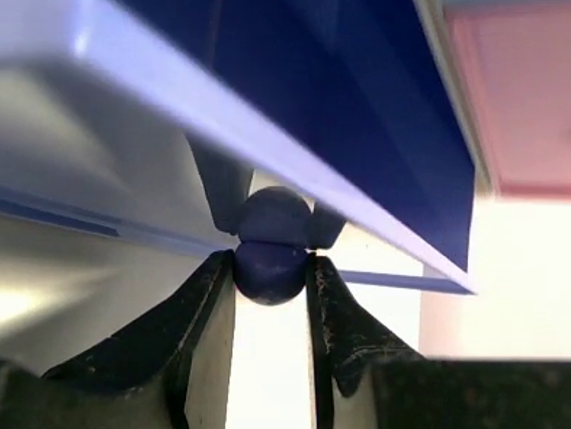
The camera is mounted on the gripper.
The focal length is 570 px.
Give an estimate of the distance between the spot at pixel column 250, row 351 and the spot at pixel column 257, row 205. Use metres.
0.124 m
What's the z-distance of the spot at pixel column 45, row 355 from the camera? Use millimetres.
126 mm
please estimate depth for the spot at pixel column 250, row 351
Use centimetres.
21.7 cm
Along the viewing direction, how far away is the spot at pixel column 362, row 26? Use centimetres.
23.0 cm
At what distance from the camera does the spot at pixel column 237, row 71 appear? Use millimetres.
185 mm
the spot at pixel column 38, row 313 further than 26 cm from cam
no
